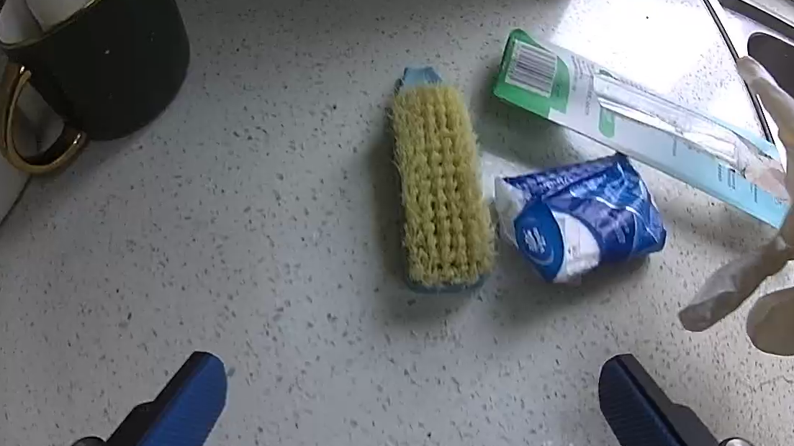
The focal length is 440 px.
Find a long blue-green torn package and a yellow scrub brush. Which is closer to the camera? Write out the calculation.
Long blue-green torn package: at (640, 118), depth ≈ 21.3 cm
Yellow scrub brush: at (438, 183), depth ≈ 18.1 cm
Comparison: 18.1 < 21.3
Closer: yellow scrub brush
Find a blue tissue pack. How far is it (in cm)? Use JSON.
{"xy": [582, 226], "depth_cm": 18.0}
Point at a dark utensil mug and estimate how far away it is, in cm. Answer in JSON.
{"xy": [107, 46], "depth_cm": 14.8}
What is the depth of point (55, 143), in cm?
18.2
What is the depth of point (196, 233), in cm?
19.2
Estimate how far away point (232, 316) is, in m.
0.181
